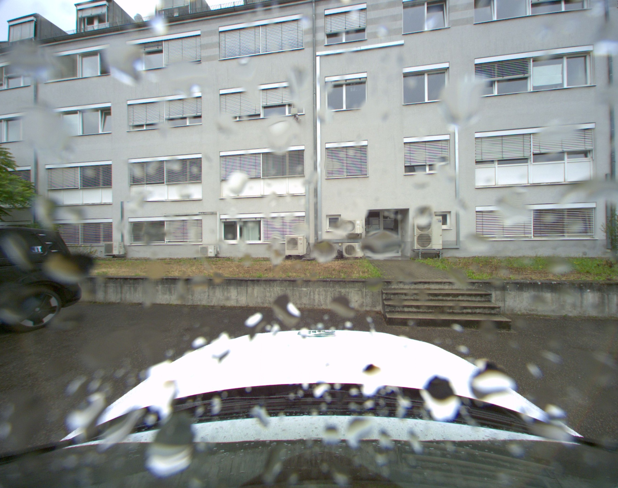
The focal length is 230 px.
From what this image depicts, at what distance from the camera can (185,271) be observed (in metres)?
6.72

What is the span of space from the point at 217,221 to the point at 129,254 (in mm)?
5285

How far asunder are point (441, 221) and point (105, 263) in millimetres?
14062

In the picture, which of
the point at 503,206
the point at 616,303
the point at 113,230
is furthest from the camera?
the point at 113,230

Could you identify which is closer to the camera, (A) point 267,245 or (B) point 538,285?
(B) point 538,285

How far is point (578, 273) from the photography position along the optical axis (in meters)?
5.21

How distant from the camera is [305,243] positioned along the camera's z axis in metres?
10.4

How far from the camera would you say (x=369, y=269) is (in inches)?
252

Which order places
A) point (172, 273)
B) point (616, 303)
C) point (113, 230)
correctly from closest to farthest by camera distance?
point (616, 303), point (172, 273), point (113, 230)

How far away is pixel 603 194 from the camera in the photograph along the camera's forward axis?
29.6 feet

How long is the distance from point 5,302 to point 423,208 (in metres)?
11.9

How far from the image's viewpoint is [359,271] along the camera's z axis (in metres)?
5.99

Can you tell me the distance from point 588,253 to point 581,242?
496 millimetres

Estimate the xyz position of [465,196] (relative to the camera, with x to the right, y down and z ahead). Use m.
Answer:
(6.42, -1.92, 9.75)

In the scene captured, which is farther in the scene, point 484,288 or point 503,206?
point 503,206

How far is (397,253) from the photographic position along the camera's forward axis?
11781 mm

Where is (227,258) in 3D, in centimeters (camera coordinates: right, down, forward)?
(-392, 69, 1049)

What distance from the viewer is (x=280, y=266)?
7522 millimetres

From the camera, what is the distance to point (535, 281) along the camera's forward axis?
452 cm

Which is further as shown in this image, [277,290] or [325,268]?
[325,268]

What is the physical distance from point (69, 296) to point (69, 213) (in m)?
11.8

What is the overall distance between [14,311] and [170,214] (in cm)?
845

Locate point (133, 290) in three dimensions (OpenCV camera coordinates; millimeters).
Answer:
(-4560, 1212, 5879)
